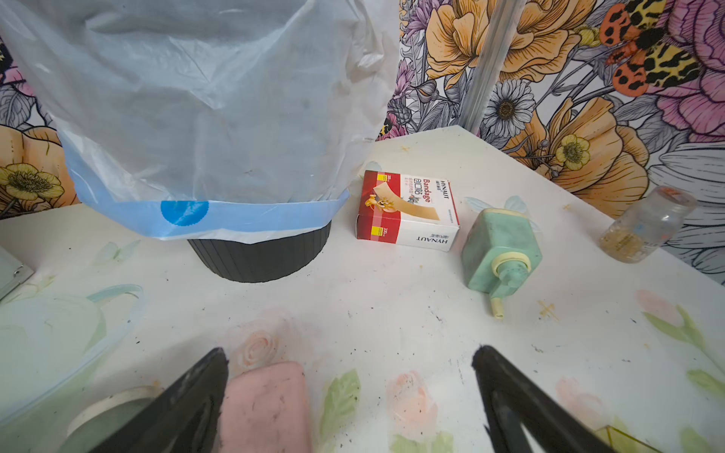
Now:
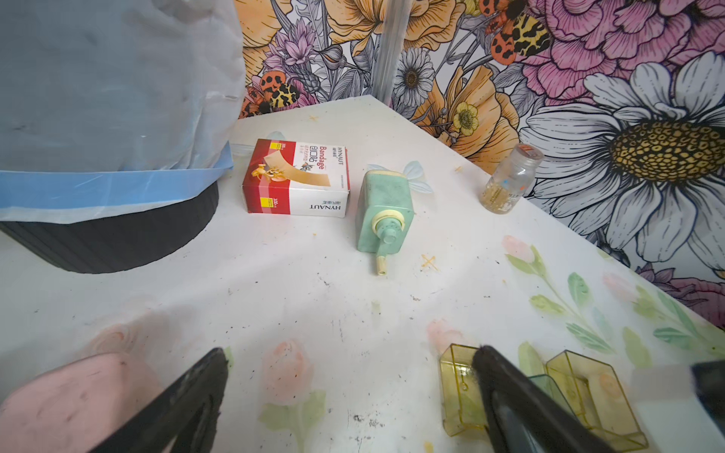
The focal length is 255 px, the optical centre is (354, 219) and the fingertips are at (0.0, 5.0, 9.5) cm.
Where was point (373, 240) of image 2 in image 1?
[488, 279]
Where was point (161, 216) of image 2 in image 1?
[300, 239]
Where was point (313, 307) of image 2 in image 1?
[429, 342]
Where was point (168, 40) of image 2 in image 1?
[343, 98]
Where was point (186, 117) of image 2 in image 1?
[336, 157]
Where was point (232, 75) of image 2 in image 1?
[374, 121]
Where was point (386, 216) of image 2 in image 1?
[512, 258]
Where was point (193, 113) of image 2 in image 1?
[340, 154]
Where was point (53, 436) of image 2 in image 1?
[266, 429]
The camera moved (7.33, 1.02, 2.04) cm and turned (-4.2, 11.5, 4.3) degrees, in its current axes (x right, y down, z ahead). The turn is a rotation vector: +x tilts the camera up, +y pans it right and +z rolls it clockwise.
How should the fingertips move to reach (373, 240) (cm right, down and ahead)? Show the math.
In image 1: (488, 279)
Lens distortion: small
Without the rotation = (488, 279) rotated by (4.2, -11.5, -4.3) degrees = (430, 248)
Shift in x = 430 - 373 = 57 px
Pixels from centre = 430 - 354 = 76 px
Depth = (focal length · move right - pixels from centre · move ahead) / shift = (255 · 7.33 - 76 · 2.04) / 57 = (1869.15 - 155.04) / 57 = 1714.11 / 57 = 30.1 cm
Right of the camera ≈ 2.2 cm
Down from the camera ≈ 2.3 cm
Offset = (right, down, depth) - fingertips = (2.2, 2.3, 30.1) - (0.0, 5.0, 9.5) = (2.2, -2.7, 20.6) cm
If I closed now, would that point be between the fingertips? no
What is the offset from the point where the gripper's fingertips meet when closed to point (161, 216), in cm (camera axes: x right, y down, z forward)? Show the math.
In image 1: (300, 239)
Lens distortion: small
Without the rotation = (300, 239) rotated by (4.2, -11.5, -4.3) degrees = (245, 227)
Shift in x = 245 - 161 = 84 px
Pixels from centre = 245 - 354 = -109 px
Depth = (focal length · move right - pixels from centre · move ahead) / shift = (255 · 7.33 - (-109) · 2.04) / 84 = (1869.15 - (-222.36)) / 84 = 2091.51 / 84 = 24.9 cm
Right of the camera = (x - centre x) · depth / focal length = (161 - 354) · 24.9 / 255 = -18.8 cm
Down from the camera = (y - centre y) · depth / focal length = (216 - 219) · 24.9 / 255 = -0.3 cm
Offset = (right, down, depth) - fingertips = (-18.8, -0.3, 24.9) - (0.0, 5.0, 9.5) = (-18.8, -5.3, 15.4) cm
If I closed now, would that point be between the fingertips? no
